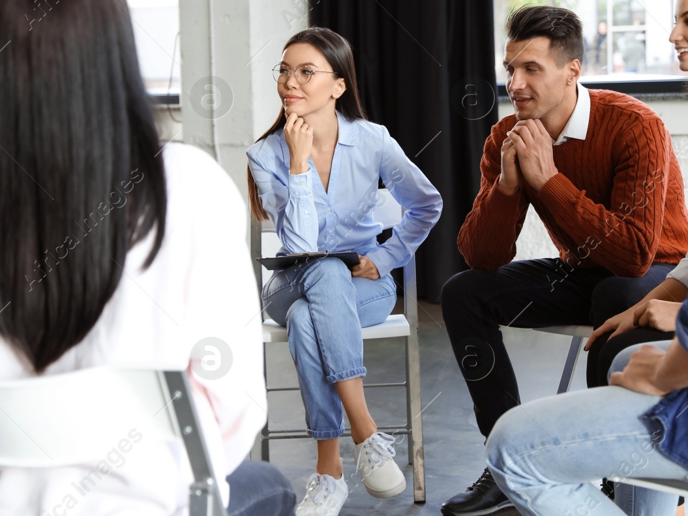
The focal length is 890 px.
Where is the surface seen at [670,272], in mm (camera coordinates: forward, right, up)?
(1855, 678, -29)

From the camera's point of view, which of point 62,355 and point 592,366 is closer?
point 62,355

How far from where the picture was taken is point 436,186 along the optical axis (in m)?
4.22

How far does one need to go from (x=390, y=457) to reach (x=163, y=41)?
357 cm

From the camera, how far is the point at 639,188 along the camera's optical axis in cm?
199

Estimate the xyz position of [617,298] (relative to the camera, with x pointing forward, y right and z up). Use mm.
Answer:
(1900, 582, -86)

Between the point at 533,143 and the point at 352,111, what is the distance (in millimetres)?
609

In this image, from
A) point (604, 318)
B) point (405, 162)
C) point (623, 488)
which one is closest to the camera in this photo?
point (623, 488)

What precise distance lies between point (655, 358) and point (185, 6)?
11.4 ft

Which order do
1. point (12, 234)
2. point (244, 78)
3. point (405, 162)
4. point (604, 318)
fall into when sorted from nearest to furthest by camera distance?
point (12, 234), point (604, 318), point (405, 162), point (244, 78)

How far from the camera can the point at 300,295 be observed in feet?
7.00

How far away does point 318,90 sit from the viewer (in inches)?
92.7

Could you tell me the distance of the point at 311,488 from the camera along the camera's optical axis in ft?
6.85

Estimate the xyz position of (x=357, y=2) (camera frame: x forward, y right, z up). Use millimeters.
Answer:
(4348, 64, 1256)

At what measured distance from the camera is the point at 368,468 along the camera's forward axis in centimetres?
207

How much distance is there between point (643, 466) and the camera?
1200 mm

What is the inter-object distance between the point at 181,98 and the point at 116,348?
3561 millimetres

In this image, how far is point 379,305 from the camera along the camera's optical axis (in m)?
2.20

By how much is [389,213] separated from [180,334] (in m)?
1.43

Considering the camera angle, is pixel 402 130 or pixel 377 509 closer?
pixel 377 509

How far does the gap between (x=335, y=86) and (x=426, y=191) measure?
0.37 meters

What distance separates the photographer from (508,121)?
229 centimetres

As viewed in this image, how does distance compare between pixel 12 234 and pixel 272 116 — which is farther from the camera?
pixel 272 116
